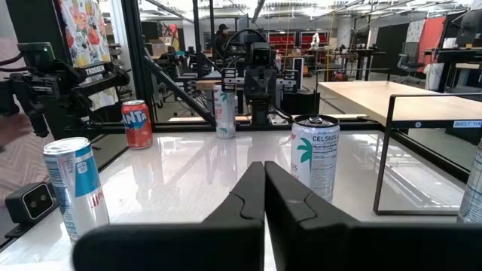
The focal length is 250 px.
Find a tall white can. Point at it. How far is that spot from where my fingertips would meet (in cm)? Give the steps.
Where the fingertips would meet: at (264, 176), depth ≈ 10.9 cm
Tall white can: at (314, 165), depth ≈ 28.6 cm
Ahead = object depth − fingertip depth = 28.6 − 10.9 = 17.7 cm
Right of the fingertips ≈ 7.5 cm
Down from the fingertips ≈ 1.8 cm
Total distance = √(ahead² + right² + down²) = √(17.7² + 7.5² + 1.8²) = 19.3 cm
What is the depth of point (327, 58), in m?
4.32
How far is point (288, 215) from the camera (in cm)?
6.9
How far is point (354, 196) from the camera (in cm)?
40.7
